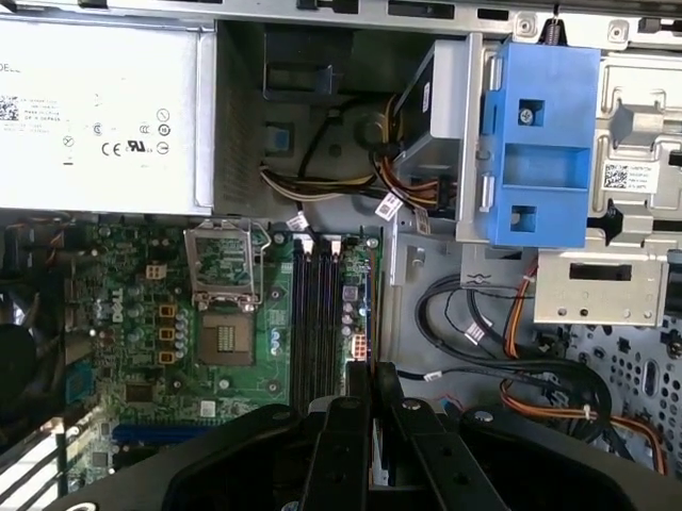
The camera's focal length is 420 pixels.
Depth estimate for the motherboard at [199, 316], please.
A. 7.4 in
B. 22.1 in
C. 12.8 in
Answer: C
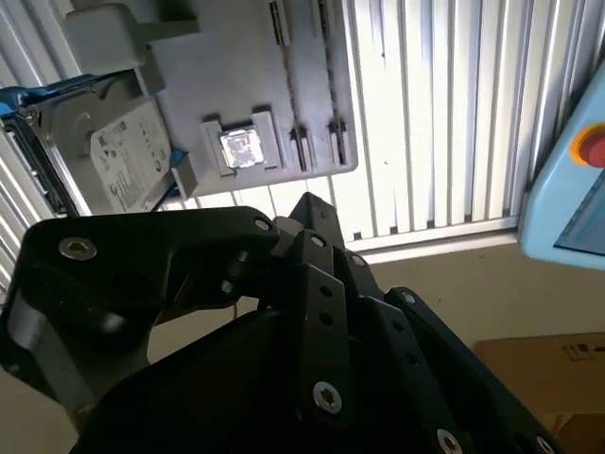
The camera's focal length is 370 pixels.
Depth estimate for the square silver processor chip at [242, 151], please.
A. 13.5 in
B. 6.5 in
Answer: A
